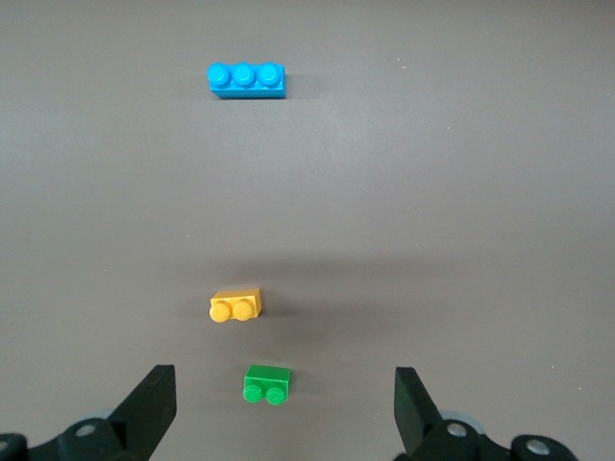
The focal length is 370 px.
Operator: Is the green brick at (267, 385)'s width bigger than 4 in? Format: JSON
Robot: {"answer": false}
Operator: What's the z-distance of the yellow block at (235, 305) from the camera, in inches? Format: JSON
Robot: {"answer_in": 19.5}
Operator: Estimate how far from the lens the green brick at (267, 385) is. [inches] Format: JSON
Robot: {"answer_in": 20.5}
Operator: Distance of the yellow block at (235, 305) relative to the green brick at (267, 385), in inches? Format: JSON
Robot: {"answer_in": 5.0}
